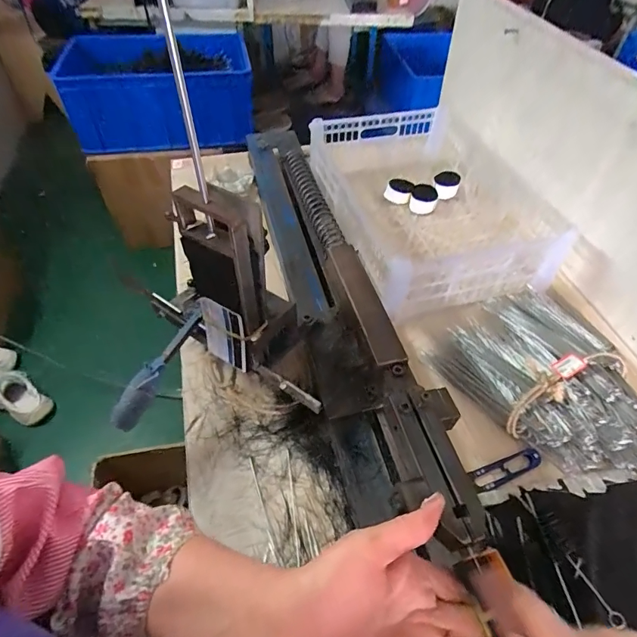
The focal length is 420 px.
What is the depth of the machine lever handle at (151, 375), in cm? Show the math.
Edge pixels: (198, 304), (116, 427)
Actual size ≈ 16.3 cm
Size in the image = √((198 − 116)² + (427 − 304)²) = 148 px
Distance = focal length × actual size ÷ size in the image = 420 × 16.3 ÷ 148 = 46.3 cm
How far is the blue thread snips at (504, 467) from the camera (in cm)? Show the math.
Edge pixels: (474, 483), (540, 456)
Actual size ≈ 8.0 cm
Size in the image = √((540 − 474)² + (483 − 456)²) = 71 px
Distance = focal length × actual size ÷ size in the image = 420 × 8.0 ÷ 71 = 47.3 cm
